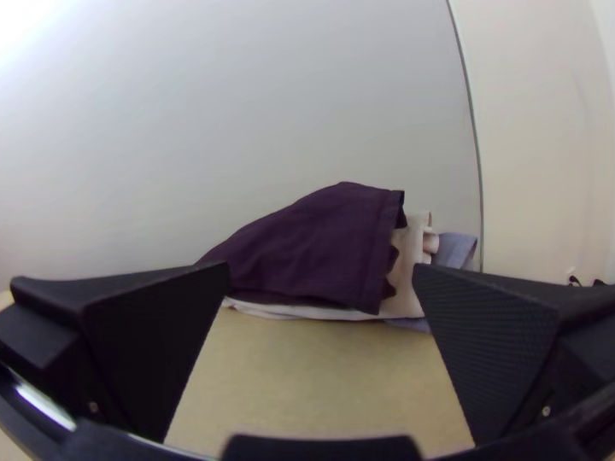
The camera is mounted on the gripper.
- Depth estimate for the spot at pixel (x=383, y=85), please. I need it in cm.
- Approximately 61.3 cm.
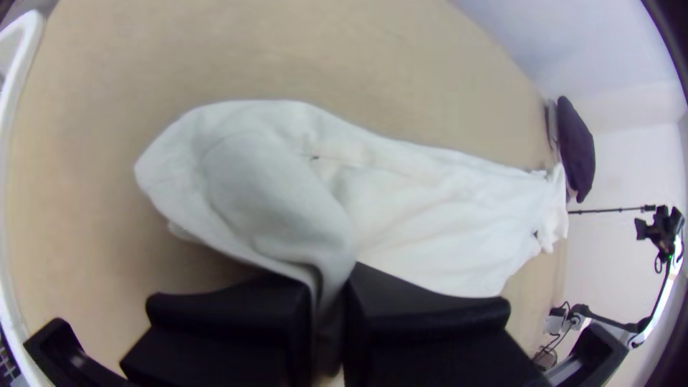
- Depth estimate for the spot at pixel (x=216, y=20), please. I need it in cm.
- Approximately 11.2 cm.
